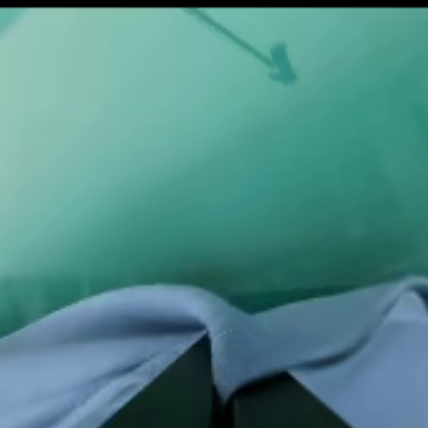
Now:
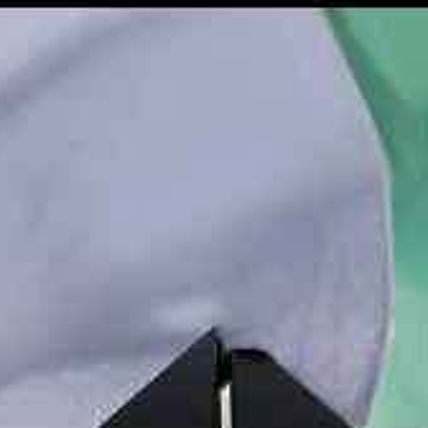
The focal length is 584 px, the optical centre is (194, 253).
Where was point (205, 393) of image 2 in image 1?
on the gripper
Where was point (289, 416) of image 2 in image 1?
on the gripper
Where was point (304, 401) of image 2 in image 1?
on the gripper
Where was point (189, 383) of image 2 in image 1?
on the gripper
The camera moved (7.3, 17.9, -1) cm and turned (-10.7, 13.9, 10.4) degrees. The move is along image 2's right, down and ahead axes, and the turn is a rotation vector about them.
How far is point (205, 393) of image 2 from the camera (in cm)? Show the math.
Same point in image 1: it moves with the camera, so can't triangulate
Depth: about 12.2 cm
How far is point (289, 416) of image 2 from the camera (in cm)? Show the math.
Same point in image 1: it moves with the camera, so can't triangulate
Depth: about 11.1 cm
